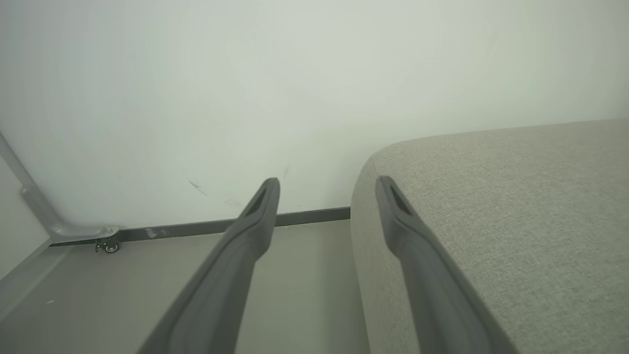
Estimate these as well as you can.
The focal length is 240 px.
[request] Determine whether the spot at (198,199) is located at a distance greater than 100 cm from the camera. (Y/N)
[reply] N.
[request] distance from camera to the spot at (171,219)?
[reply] 77.9 cm.
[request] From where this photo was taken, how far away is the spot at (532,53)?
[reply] 52.8 cm.
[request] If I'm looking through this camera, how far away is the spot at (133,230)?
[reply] 79.0 cm.
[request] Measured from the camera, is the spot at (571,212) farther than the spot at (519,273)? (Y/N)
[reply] Y.
